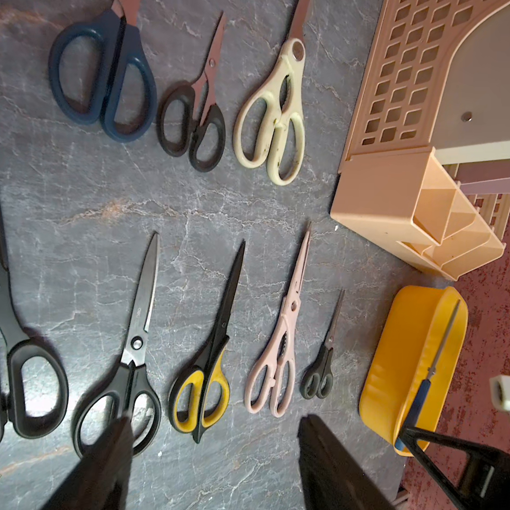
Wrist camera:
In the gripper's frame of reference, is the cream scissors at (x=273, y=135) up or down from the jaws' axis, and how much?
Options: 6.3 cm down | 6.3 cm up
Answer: 6.3 cm up
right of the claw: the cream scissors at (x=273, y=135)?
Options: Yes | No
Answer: Yes
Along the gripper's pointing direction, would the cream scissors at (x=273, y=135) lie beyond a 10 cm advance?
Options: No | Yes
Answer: Yes
